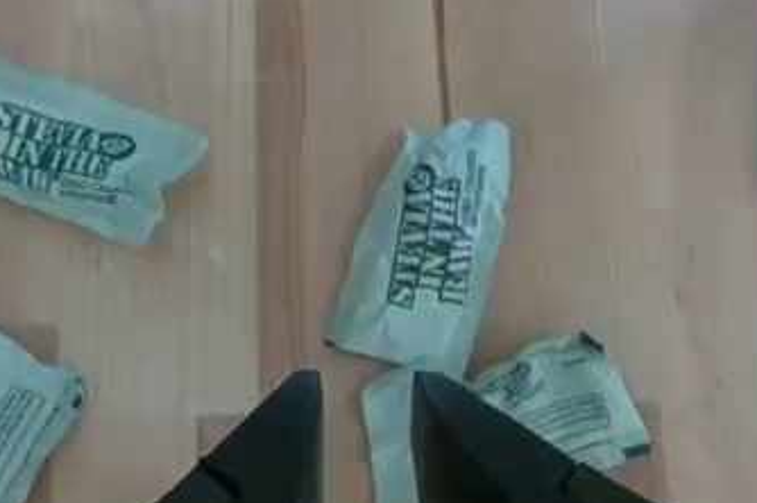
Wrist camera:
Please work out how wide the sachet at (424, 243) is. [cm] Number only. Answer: 3.0
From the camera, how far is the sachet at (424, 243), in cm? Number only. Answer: 16.0
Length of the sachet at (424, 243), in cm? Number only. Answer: 5.8
